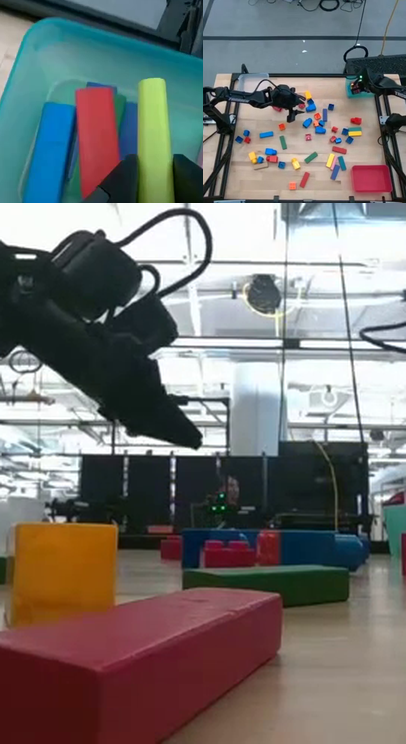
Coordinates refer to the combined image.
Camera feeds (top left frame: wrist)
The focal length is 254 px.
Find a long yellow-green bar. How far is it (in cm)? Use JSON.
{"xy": [151, 119], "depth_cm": 11.0}
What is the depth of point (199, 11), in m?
0.216
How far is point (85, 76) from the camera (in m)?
0.215
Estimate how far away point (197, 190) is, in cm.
7.3
